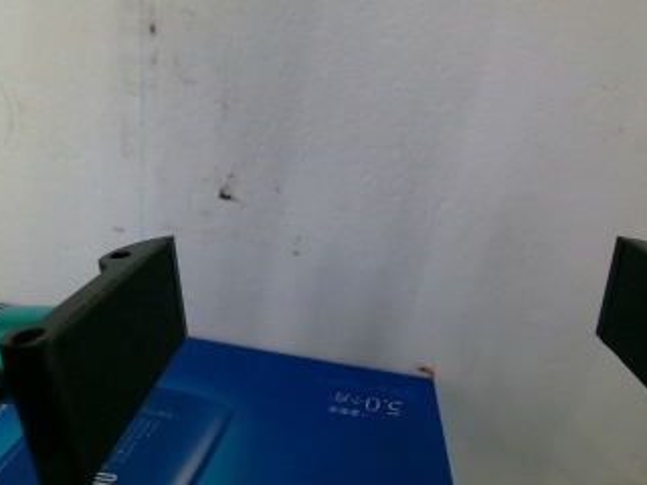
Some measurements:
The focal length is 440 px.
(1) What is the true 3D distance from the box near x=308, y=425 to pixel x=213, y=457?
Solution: 40 millimeters
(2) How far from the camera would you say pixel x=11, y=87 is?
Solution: 203 millimeters
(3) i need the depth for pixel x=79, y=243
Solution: 223 millimeters
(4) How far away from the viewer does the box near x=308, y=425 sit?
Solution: 183 millimeters
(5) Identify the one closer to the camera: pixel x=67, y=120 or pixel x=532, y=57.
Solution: pixel x=532, y=57
